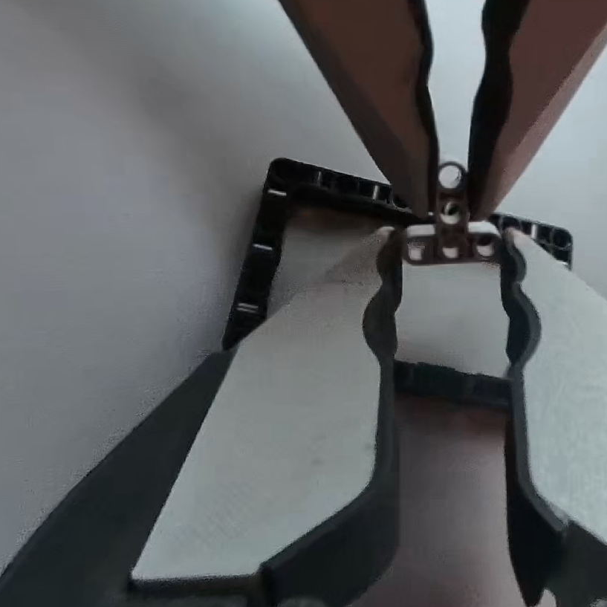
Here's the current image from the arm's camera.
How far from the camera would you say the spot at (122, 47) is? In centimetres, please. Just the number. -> 18.3
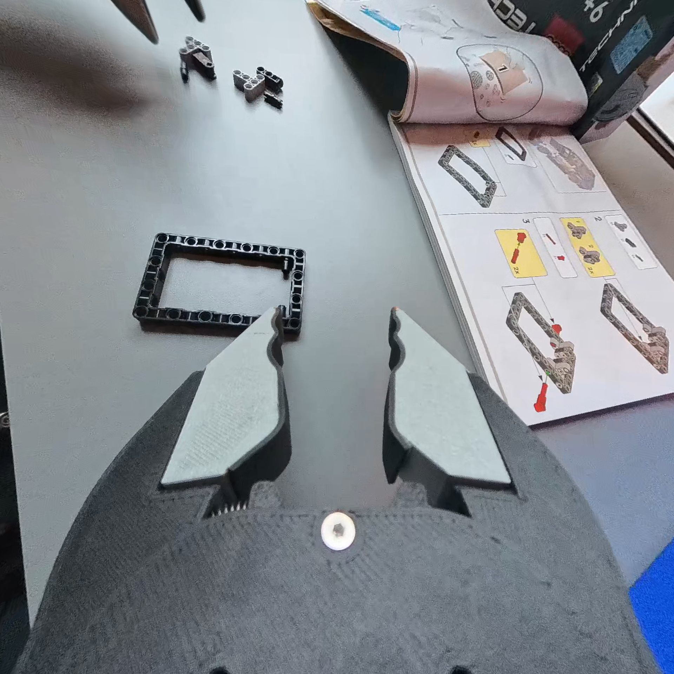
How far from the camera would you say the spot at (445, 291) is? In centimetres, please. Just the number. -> 19.4
